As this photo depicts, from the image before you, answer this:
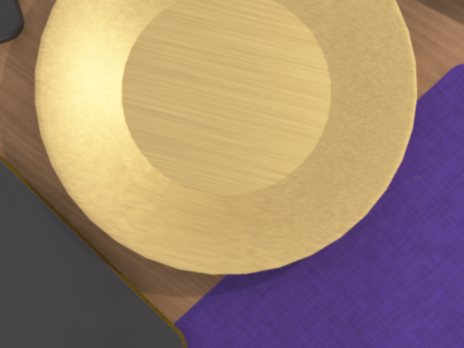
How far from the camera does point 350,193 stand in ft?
1.762

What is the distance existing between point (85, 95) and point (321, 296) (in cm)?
16.7

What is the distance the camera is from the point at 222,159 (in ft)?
1.820

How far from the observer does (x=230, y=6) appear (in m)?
0.566

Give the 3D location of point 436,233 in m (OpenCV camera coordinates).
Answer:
(0.111, 0.032, 0.553)

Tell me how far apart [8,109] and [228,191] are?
0.130 metres

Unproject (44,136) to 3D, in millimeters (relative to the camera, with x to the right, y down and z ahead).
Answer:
(-98, -20, 535)

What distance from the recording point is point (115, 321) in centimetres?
53.9

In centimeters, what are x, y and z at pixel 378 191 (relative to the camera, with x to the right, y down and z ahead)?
(7.6, 0.9, 53.1)

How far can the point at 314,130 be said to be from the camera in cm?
55.7

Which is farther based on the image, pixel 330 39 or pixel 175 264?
pixel 330 39

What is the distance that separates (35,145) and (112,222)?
0.222 feet

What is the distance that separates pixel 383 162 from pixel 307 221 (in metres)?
0.051

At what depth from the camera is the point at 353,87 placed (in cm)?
55.5

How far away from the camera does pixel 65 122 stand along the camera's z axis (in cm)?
54.2

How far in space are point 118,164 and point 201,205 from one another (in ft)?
0.164

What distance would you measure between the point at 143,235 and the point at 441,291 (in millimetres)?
162

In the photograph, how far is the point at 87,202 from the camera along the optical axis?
1.744 ft

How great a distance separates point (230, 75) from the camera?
561 mm
